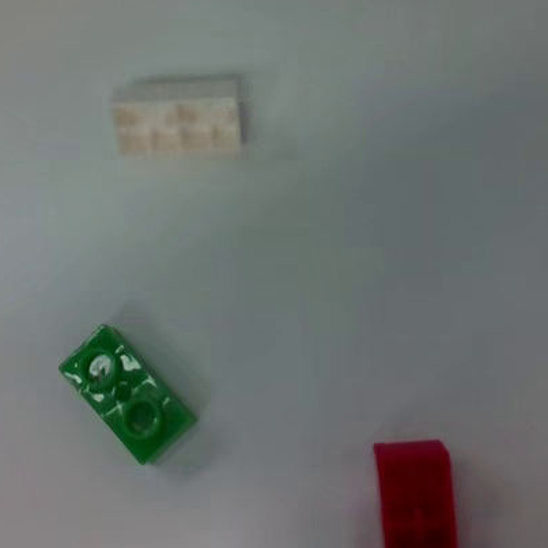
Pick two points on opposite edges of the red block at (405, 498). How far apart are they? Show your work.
True size ≈ 1.6 cm
Opposite edges: (379, 501), (453, 494)
Size in pixels = √((453 − 379)² + (501 − 494)²) = 74 px
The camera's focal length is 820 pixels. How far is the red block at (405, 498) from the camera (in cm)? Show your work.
Distance from the camera = focal length × true size / size in pixels = 820 × 1.6 / 74 = 17.7 cm
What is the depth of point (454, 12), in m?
0.22
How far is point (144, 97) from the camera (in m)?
0.22
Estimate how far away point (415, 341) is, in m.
0.20
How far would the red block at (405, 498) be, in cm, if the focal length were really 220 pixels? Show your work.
Distance from the camera = focal length × true size / size in pixels = 220 × 1.6 / 74 = 4.8 cm
